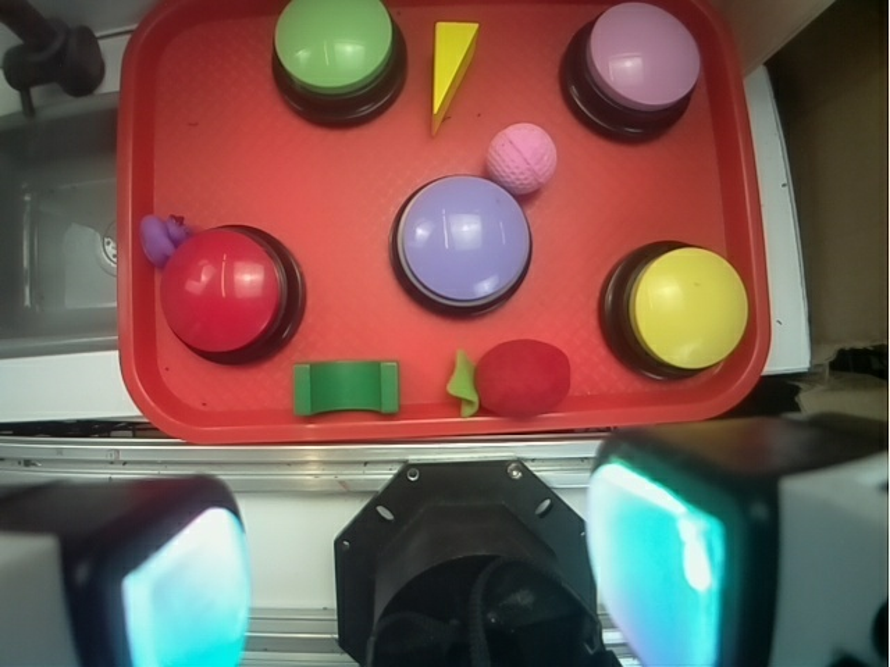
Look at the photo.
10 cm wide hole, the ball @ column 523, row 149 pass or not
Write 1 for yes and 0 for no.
1

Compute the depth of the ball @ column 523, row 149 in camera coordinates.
Around 26.2 cm.

